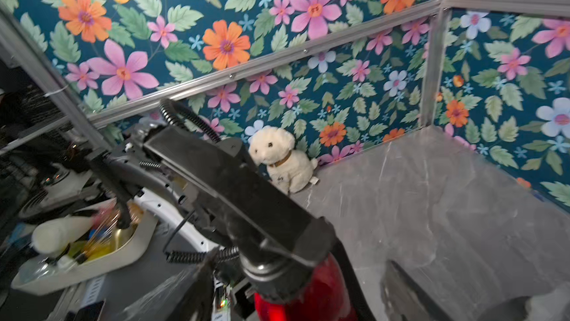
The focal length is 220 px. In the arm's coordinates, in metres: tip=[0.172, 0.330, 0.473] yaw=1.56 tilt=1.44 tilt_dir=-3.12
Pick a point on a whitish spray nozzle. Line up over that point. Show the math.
Whitish spray nozzle: at (546, 301)
Spot straight below the gripper: below the image
Gap right in the image ≈ 0.257 m
Gap up in the image ≈ 0.078 m
Image right, in the arm's axes = (cos(yaw), sin(yaw)) = (cos(1.56), sin(1.56)) = (0.011, 1.000)
Image up, in the arm's axes = (-sin(yaw), cos(yaw)) = (-1.000, 0.011)
Move = gap right * image right + gap up * image up = 0.257 * (0.011, 1.000) + 0.078 * (-1.000, 0.011) = (-0.075, 0.258) m
Target = tip + move = (0.172, 0.330) + (-0.075, 0.258) = (0.097, 0.588) m
Length of the move = sqrt((-0.075)^2 + 0.258^2) = 0.269 m
Lined up already (within 0.02 m)? 0.269 >= 0.02, so no
